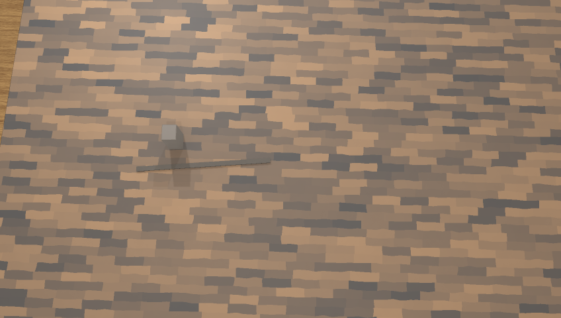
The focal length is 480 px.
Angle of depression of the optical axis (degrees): 77
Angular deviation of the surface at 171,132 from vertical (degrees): 90
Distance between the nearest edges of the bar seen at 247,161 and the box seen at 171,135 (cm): 3.0
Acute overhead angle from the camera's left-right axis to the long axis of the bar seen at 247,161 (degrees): 4
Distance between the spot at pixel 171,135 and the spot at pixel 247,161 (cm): 15.3
